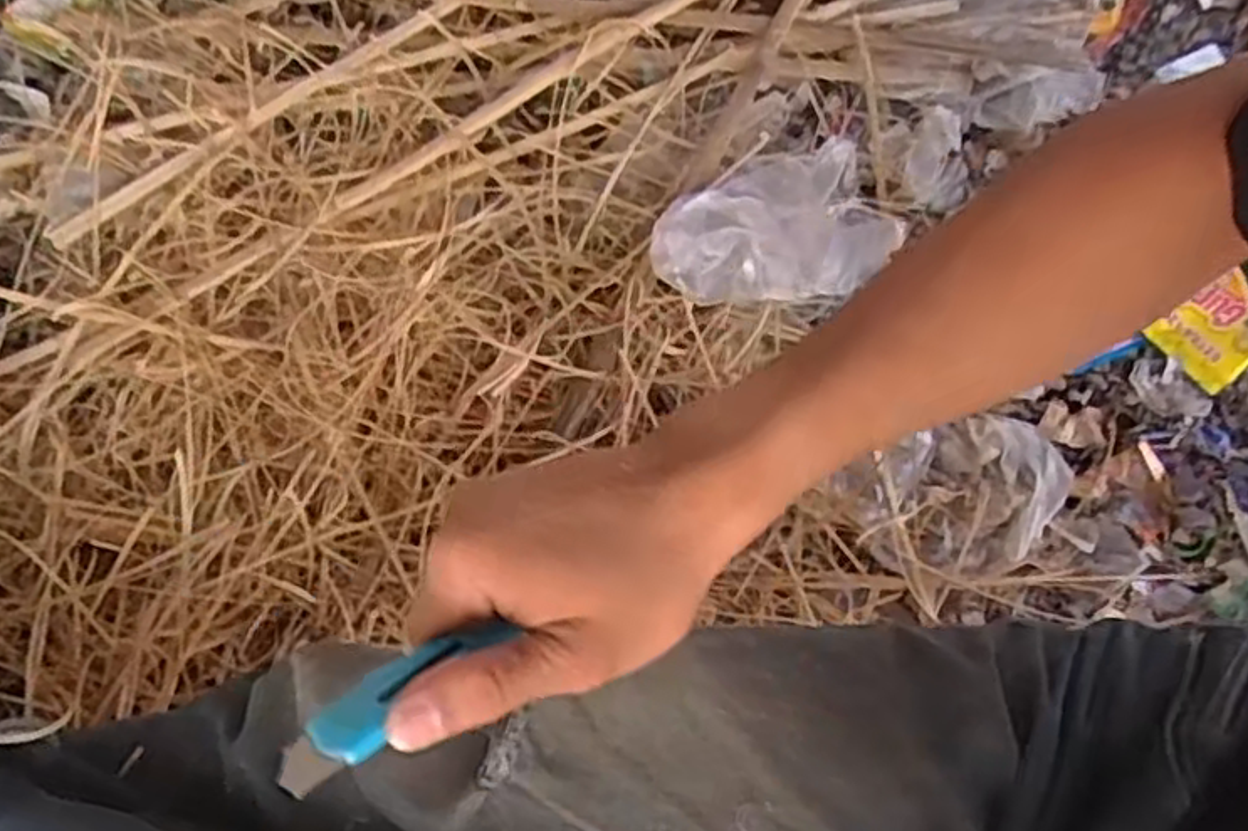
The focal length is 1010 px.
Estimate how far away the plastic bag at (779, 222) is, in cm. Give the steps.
Opposite edges: (652, 231), (906, 231)
Actual size ≈ 21.3 cm
Apparent size = 906 − 652 = 254 px
Depth = focal length × actual size ÷ apparent size = 1010 × 21.3 ÷ 254 = 84.7 cm
